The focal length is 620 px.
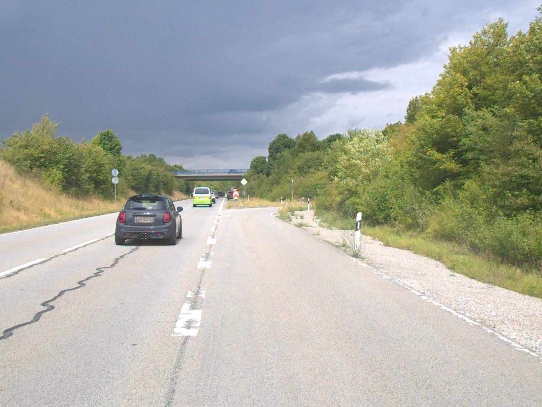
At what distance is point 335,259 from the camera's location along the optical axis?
1386cm

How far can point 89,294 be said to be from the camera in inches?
353

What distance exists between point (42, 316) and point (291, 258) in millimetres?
7357

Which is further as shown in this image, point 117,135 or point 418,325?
point 117,135

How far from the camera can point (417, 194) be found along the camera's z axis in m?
24.5

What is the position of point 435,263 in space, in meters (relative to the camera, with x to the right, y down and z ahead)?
(4.14, 1.44, 15.61)

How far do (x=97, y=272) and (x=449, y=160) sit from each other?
1426 cm

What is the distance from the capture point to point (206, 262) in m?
13.1

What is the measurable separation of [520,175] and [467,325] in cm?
1026

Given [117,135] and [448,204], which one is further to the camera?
[117,135]

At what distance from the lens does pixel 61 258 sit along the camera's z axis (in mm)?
13547

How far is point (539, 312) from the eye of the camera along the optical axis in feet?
28.4

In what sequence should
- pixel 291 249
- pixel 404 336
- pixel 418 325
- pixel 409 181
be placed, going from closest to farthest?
pixel 404 336, pixel 418 325, pixel 291 249, pixel 409 181

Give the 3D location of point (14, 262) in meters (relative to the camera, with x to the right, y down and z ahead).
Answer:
(-5.36, 1.17, 12.76)

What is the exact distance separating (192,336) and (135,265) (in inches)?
248

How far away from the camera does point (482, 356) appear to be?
5754 mm

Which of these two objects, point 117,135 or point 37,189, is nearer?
point 37,189

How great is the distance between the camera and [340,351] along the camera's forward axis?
5889 millimetres

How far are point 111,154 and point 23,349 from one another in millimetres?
72847

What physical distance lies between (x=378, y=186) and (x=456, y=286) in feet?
57.5

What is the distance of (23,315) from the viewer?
7.41 meters

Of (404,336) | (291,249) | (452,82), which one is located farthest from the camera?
(452,82)

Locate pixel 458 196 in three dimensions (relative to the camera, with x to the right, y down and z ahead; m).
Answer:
(6.66, -0.26, 22.09)
